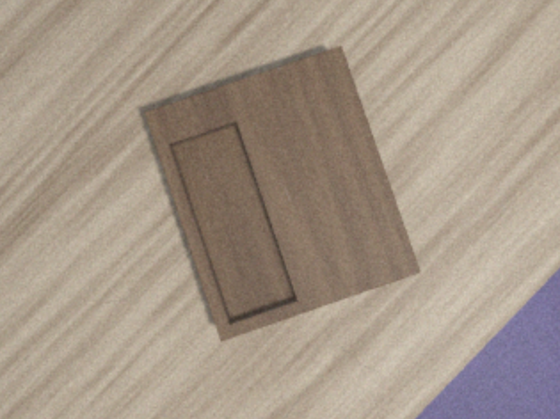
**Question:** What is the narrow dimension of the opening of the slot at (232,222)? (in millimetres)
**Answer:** 32 mm.

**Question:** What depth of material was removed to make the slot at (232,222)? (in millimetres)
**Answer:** 8 mm.

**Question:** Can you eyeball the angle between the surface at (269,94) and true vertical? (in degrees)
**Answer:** 90 degrees.

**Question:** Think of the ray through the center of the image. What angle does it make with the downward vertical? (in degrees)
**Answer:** 5 degrees.

